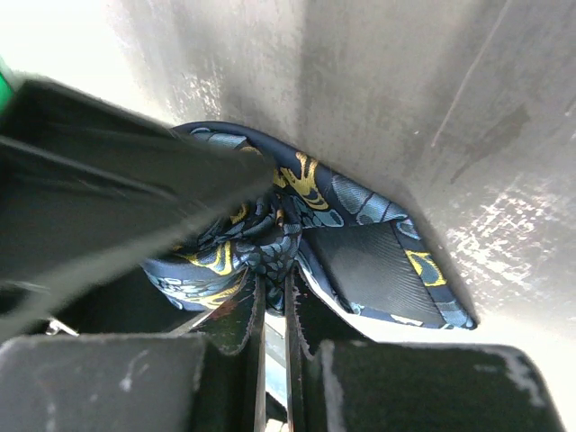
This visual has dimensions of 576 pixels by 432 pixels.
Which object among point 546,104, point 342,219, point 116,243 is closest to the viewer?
point 546,104

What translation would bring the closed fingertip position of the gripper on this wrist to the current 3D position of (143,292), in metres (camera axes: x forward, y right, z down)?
(0.008, -0.061, 0.013)

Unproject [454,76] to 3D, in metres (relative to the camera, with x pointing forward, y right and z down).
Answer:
(0.072, 0.034, -0.029)

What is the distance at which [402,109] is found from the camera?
3.35 inches

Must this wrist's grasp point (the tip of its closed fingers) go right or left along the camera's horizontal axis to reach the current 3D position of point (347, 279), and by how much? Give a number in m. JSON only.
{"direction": "right", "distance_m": 0.030}

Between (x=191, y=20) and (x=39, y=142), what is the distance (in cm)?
5.9

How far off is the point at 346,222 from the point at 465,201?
0.136ft

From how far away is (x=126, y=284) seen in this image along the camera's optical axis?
0.158 meters

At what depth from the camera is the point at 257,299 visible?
0.101 m

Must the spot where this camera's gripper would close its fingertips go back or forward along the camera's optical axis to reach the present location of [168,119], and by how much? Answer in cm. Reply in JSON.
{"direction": "forward", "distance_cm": 2.2}

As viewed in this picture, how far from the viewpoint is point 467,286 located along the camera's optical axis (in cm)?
11.5

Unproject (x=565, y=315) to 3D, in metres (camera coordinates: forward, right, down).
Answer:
(0.097, 0.077, 0.027)

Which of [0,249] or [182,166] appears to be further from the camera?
[182,166]

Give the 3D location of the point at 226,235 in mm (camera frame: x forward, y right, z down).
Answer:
(125, -22, 6)

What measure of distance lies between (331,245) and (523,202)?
73 mm

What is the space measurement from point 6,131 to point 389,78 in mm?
99

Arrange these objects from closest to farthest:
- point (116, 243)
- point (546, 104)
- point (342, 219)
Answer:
point (546, 104) → point (116, 243) → point (342, 219)

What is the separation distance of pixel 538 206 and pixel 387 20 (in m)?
0.054

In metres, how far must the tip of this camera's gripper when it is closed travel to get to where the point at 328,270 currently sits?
0.025

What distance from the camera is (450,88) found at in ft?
0.243

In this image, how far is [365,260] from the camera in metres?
0.134

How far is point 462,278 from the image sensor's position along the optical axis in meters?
0.114

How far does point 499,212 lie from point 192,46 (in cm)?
10.8

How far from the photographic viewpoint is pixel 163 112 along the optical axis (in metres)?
0.170

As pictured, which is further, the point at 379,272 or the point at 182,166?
the point at 379,272

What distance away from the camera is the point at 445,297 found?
0.121 metres
